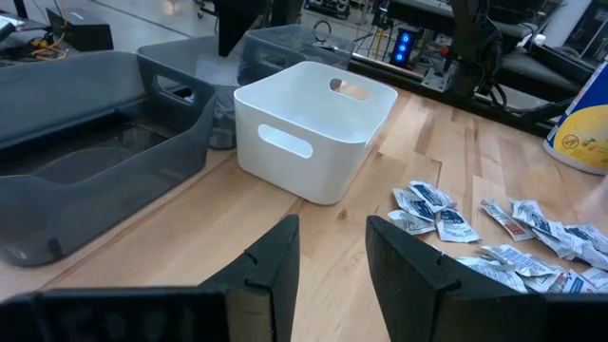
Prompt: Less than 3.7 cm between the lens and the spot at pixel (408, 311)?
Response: no

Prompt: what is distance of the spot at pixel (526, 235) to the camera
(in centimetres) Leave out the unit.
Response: 33.7

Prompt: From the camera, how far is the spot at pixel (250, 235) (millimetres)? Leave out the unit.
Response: 265

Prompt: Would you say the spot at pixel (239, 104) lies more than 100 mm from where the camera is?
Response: yes

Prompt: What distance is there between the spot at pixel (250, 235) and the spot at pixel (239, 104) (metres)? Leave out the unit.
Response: 0.120

